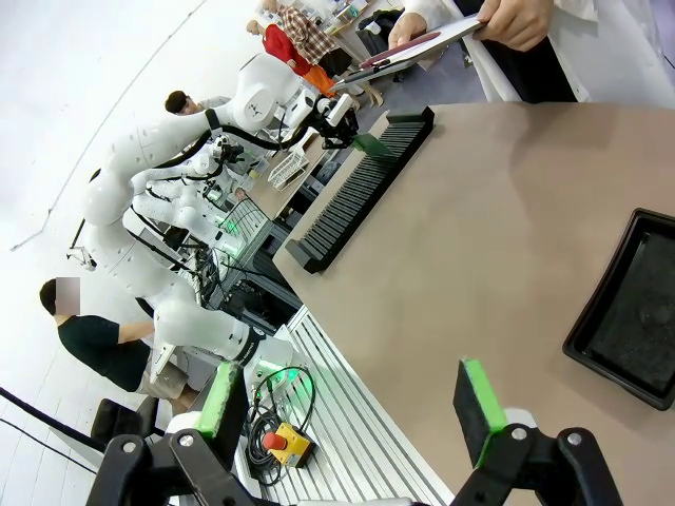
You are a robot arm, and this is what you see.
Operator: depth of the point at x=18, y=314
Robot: ~106.4 in.
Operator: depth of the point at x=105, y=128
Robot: ~159.5 in.
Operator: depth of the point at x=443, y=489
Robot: ~19.4 in.
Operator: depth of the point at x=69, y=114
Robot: ~148.2 in.
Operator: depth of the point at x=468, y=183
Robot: ~25.3 in.
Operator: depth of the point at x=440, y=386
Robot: ~18.1 in.
